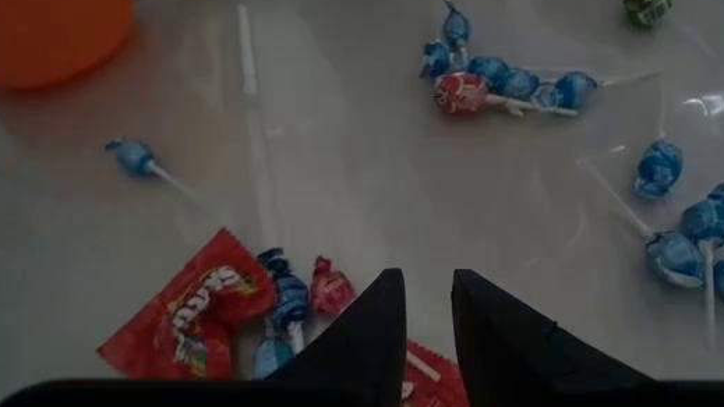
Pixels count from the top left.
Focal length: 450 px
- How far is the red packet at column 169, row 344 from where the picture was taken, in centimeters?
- 20.2 centimeters
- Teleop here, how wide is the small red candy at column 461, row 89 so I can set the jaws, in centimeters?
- 3.1 centimeters
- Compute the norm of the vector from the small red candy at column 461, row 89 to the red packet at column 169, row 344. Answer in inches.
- 8.2 inches
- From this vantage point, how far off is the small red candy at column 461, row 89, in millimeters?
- 273 millimeters
